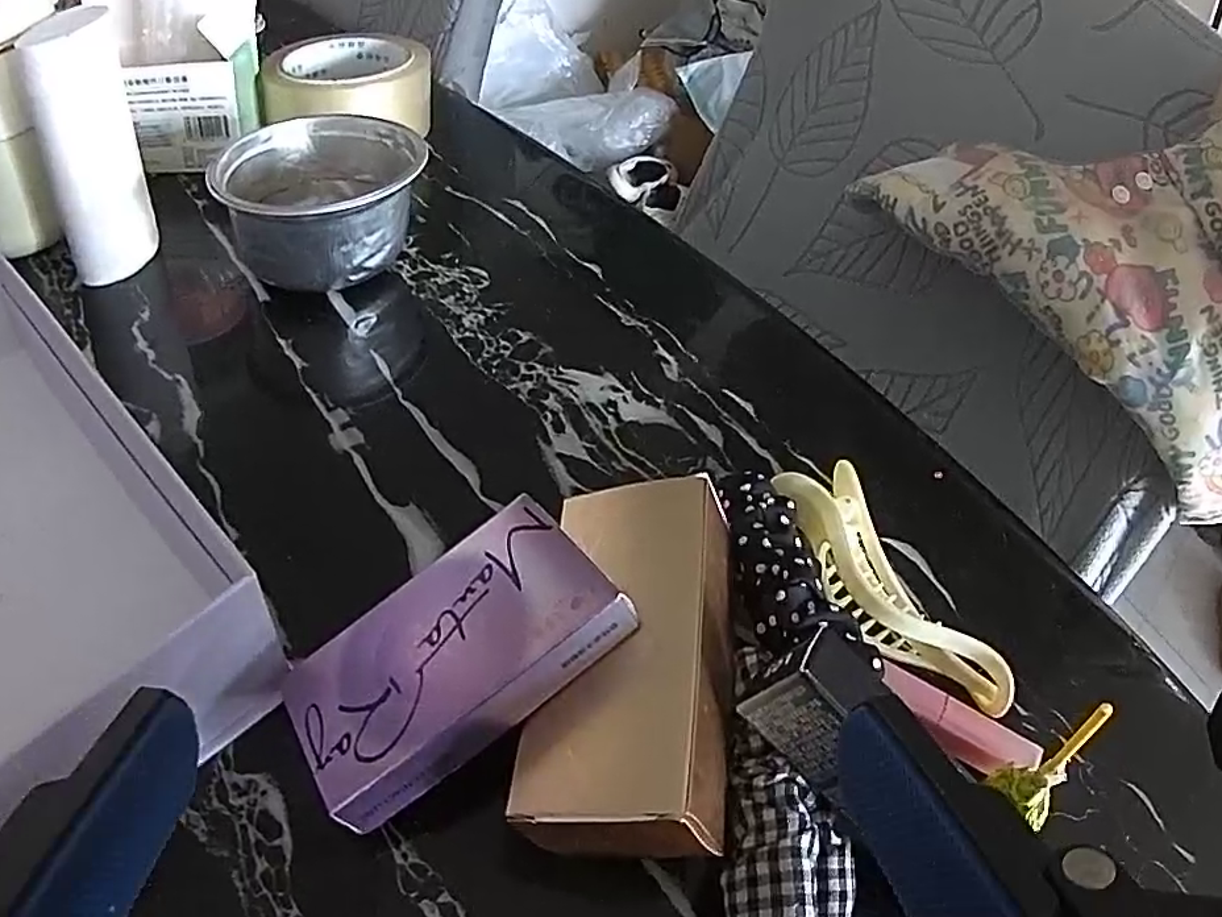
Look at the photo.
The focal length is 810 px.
Query: Suppose a toy car drives from the white roll seen at (x=63, y=57) straight to the photo's left side. Does it have to cross the middle of the photo?
Result: No.
Query: To push the tape roll seen at (x=399, y=63) away from the white roll seen at (x=63, y=57), which side of the tape roll seen at (x=399, y=63) does my hand go on, right or left, from the camera's view?
Result: Left.
Query: Suppose I mirror this picture across its vertical axis. Would the tape roll seen at (x=399, y=63) then appear on the left or right?
Result: Right.
